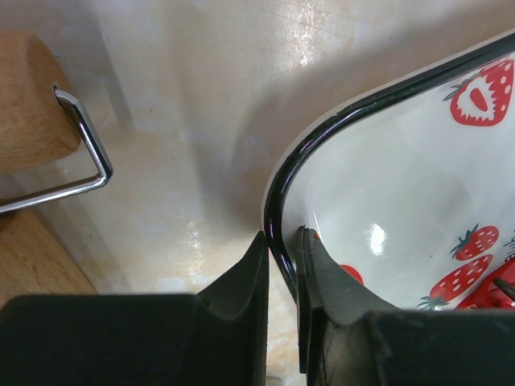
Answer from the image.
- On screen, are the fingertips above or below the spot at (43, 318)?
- above
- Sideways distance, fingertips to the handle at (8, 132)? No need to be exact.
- 6 centimeters left
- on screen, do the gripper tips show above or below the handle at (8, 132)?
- below
